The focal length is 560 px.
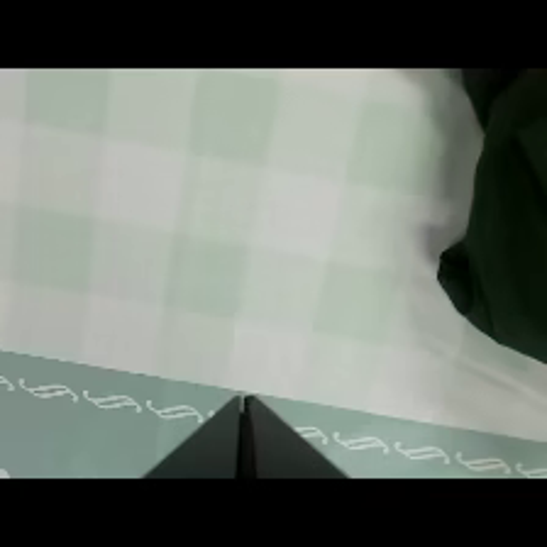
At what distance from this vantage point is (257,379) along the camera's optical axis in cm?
32.2

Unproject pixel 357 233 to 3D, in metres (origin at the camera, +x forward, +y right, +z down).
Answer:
(0.297, 0.064, -0.038)

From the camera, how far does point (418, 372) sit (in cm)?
31.9

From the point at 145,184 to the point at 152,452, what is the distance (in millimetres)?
157

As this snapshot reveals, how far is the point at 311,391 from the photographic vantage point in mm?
324

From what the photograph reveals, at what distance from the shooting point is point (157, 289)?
30.7 cm

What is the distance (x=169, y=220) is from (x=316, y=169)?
0.081m

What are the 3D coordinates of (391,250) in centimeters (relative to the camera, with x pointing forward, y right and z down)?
(30.0, 8.3, -2.9)

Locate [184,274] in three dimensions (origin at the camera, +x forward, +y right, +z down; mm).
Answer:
(304, -29, -16)

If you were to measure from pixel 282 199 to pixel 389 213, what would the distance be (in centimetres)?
5.7

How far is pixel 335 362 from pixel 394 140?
124 millimetres

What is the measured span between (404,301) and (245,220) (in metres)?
0.098

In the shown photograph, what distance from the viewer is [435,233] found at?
29.7 cm

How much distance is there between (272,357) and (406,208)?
10.9cm

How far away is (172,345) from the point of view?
0.316 meters

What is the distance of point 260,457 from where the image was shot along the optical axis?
14.9 cm

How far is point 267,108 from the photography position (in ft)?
0.917

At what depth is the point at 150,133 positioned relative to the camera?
28.3 cm
